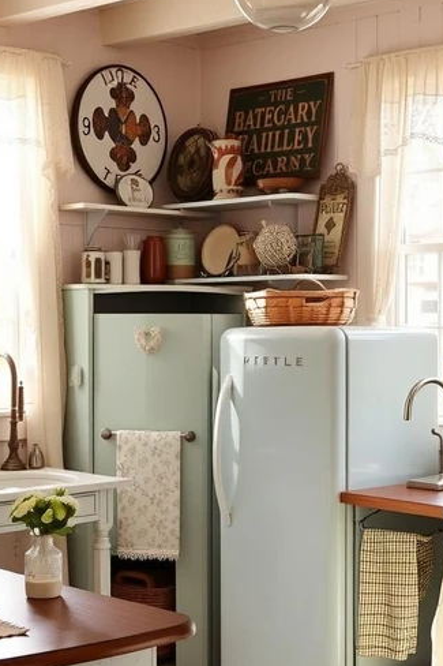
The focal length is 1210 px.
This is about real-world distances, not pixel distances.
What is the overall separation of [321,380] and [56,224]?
1855 millimetres

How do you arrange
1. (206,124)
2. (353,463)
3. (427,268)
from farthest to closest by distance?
1. (206,124)
2. (427,268)
3. (353,463)

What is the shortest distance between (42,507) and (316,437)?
1487 millimetres

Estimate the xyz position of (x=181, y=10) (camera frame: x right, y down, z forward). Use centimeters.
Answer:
(-17, -142, 546)

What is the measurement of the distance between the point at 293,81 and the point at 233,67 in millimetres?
495

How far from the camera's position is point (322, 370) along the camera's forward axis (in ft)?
13.9

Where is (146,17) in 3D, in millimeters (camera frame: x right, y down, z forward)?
(-338, -1434, 5650)

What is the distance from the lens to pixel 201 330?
5.22 metres

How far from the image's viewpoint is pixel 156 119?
6.02m

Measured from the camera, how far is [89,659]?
2.58m

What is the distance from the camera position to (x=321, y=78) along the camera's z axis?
17.9 ft

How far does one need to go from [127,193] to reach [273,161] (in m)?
0.71

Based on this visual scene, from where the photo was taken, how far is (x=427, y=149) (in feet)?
16.8

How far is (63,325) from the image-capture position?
18.3 feet

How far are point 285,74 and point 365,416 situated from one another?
6.76ft

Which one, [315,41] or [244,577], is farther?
[315,41]

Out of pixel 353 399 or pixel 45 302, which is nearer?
pixel 353 399

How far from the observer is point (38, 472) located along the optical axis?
5259mm

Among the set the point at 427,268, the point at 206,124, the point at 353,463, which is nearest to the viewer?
the point at 353,463

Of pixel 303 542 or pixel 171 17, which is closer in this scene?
pixel 303 542

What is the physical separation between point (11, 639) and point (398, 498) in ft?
5.78

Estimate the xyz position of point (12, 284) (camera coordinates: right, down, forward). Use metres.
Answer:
(-0.94, -0.22, 5.55)

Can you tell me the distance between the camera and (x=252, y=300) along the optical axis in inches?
186
